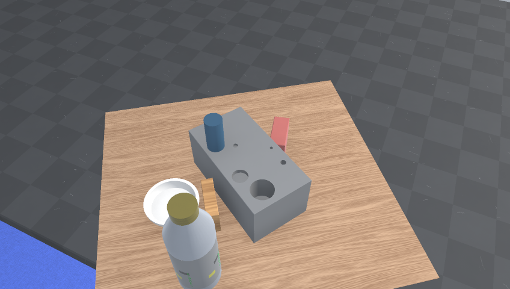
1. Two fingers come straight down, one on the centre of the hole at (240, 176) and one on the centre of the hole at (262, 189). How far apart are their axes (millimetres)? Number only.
36
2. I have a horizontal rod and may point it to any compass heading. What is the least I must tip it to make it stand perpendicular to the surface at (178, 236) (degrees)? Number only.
26
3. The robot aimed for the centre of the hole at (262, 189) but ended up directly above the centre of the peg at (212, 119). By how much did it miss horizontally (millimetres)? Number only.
99
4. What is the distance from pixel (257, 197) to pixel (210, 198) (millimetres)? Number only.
64
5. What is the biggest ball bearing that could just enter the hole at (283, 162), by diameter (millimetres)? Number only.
8
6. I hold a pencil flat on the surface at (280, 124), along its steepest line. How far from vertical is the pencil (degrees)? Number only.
90
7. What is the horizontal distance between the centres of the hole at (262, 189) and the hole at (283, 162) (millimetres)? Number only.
53
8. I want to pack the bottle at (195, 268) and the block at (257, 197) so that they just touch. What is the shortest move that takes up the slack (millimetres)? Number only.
52
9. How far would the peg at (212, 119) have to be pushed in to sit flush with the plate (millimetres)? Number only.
51
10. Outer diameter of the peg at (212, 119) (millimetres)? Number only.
25
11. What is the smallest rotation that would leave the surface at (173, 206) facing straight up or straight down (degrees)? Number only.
0
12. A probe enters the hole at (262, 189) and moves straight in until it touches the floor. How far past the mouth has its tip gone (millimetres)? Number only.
38
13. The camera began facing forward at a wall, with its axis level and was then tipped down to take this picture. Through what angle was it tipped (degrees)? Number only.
48
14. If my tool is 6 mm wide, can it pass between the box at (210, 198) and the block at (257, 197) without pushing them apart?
Nope
